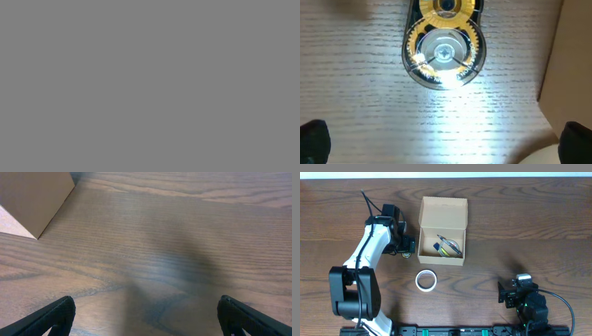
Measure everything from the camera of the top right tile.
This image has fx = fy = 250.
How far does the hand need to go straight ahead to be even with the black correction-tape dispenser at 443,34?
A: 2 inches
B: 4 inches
A
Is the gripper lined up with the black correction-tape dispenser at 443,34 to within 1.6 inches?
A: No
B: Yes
B
